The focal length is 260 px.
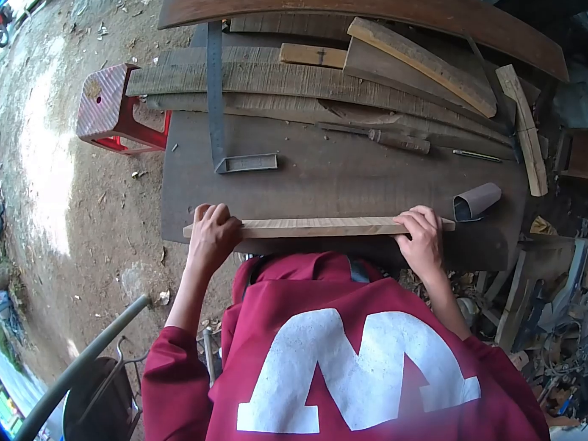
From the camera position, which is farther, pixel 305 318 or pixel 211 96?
pixel 211 96

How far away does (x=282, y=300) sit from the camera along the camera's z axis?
0.852 ft

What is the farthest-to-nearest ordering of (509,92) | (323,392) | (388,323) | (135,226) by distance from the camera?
1. (135,226)
2. (509,92)
3. (388,323)
4. (323,392)

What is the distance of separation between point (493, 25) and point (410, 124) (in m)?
0.339

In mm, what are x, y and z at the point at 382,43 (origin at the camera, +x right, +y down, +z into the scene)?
(131, -287, 332)

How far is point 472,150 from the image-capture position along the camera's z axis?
1.424 feet

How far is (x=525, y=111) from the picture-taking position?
1.153 ft

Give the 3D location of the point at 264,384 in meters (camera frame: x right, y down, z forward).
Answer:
(-0.027, 0.121, 0.166)

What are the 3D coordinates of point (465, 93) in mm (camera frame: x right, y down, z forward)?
(287, -223, 339)

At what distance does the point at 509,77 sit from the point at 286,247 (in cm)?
59.0

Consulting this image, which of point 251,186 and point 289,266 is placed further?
point 251,186

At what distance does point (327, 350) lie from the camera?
0.200 m

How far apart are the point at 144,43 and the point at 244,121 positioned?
1361mm

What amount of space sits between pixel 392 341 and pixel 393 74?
0.395 metres

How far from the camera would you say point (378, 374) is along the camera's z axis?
17.9 cm

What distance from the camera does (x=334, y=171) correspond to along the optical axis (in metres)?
0.466

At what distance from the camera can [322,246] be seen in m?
0.500

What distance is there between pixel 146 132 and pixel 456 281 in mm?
1775

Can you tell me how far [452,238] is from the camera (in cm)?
49.4

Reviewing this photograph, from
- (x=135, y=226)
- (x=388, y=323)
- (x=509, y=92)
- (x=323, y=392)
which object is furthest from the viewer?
(x=135, y=226)

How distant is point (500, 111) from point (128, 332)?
214.5 centimetres

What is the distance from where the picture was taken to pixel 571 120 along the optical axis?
1047 millimetres
